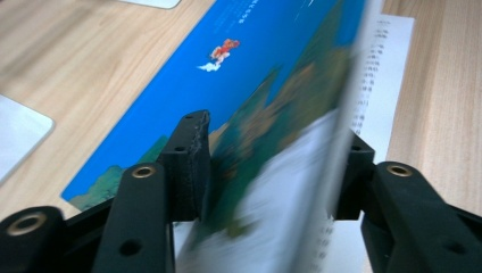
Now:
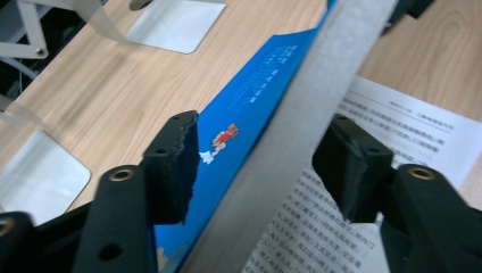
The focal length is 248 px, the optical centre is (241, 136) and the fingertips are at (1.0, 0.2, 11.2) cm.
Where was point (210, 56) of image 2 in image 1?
[193, 11]
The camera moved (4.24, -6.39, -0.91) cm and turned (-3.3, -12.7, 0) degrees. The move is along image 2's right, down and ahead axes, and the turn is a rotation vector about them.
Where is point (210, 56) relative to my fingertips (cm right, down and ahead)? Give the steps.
In image 1: (193, 11)
Lens distortion: small
With the camera's turn undone = (193, 11) rotated by (3.3, 12.7, 0) degrees = (248, -5)
Disparity in y = -5 − 56 = -61 px
Pixels from centre = -5 − 136 = -141 px
Depth = (focal length × move down − pixels from centre × move ahead) / disparity = (248 × (-6.39) − (-141) × (-0.91)) / (-61) = (-1584.72 − 128.31) / (-61) = -1713.03 / (-61) = 28.1 cm
Right of the camera = (x − centre x) × depth / focal length = (210 − 241) × 28.1 / 248 = -3.5 cm
Down from the camera = (y − centre y) × depth / focal length = (56 − 136) × 28.1 / 248 = -9.1 cm
From the fingertips = (right, down, depth) − fingertips = (-3.5, -9.1, 28.1) − (1.0, 0.2, 11.2) = (-4.5, -9.3, 16.9) cm
Between the fingers? no
